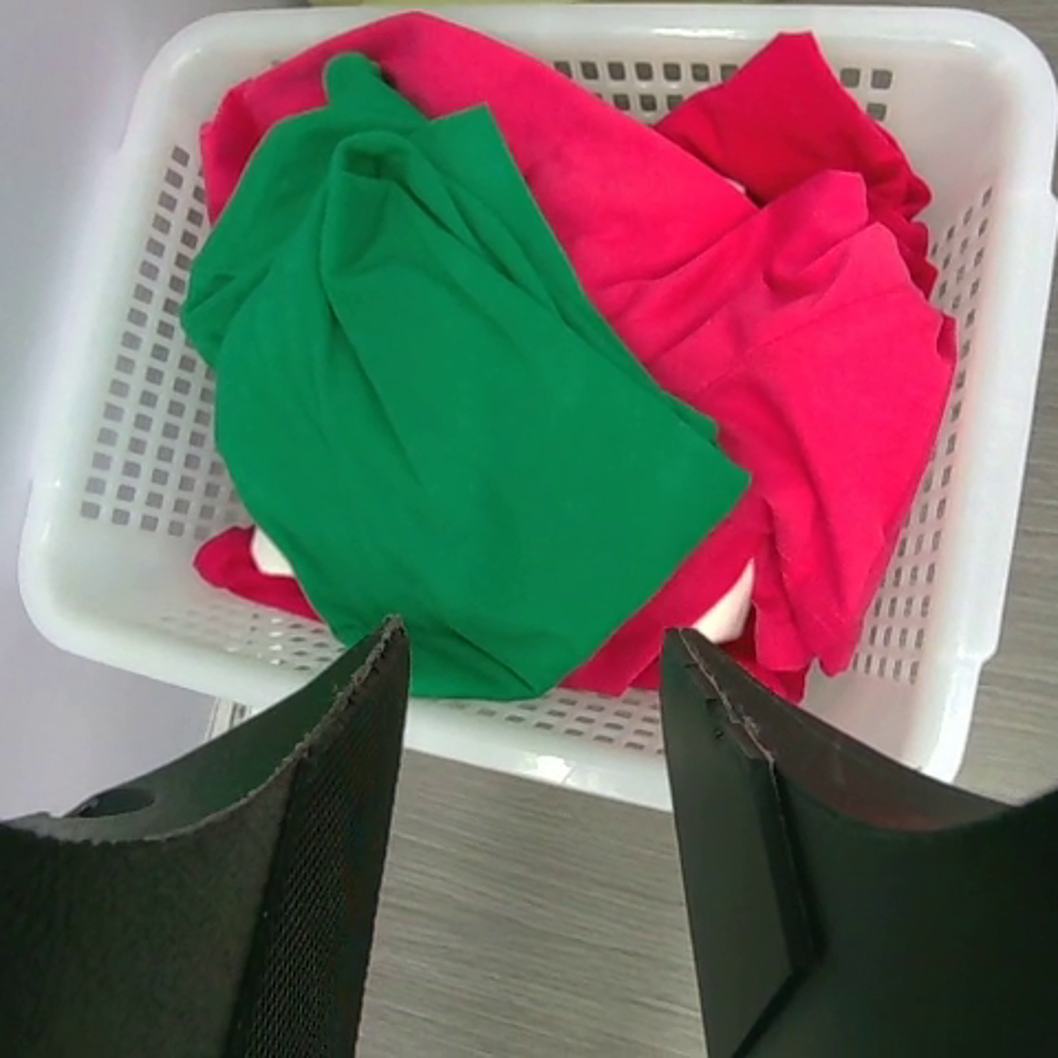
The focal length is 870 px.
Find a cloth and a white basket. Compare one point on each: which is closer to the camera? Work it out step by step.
Cloth: pixel (422, 380), depth ~ 29.6 cm
White basket: pixel (133, 490), depth ~ 37.0 cm
Compare the depths: 29.6 < 37.0
Closer: cloth
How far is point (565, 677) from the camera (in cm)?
31.6
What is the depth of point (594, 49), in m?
0.312
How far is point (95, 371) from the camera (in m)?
0.350
